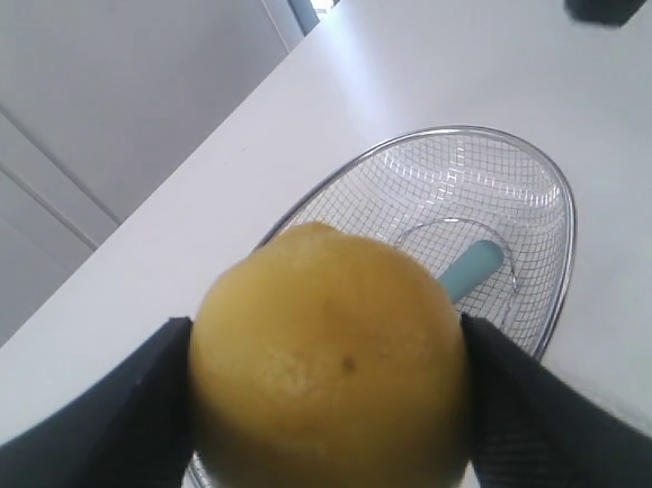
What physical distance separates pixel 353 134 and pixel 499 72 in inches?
6.12

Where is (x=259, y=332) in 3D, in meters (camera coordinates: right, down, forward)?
(-0.011, 0.015, 0.095)

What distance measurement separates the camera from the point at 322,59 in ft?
2.350

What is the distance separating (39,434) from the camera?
0.076 metres

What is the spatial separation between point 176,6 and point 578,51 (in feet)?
2.666

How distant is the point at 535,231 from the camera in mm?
360

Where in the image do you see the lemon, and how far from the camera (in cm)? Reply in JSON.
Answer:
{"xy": [328, 370], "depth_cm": 9.0}

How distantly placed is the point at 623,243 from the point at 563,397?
0.327m

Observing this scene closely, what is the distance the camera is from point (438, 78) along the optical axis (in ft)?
1.889

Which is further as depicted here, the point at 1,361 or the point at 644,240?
the point at 1,361

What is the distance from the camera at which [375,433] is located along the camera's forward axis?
9.0cm

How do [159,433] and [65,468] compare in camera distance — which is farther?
[159,433]

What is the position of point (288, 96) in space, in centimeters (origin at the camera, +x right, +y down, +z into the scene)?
(-4.7, -18.7, 68.9)

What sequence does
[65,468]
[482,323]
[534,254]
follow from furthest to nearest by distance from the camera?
[534,254] > [482,323] > [65,468]

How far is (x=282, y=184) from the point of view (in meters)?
0.568

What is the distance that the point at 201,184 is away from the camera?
633 millimetres

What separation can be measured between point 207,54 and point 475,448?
3.819 ft

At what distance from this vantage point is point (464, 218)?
0.414 metres
